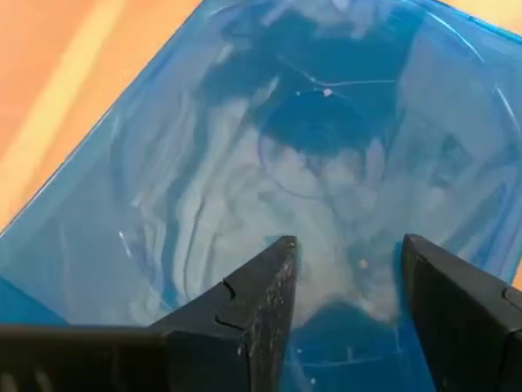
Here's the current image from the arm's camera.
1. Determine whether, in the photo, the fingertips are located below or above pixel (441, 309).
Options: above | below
above
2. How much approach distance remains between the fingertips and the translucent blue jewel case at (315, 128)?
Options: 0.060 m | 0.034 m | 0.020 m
0.034 m
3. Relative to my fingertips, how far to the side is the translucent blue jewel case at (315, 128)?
0.007 m to the left
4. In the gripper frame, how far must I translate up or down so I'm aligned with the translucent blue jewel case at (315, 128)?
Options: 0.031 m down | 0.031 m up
0.031 m up
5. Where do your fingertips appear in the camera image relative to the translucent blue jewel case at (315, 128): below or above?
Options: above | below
below
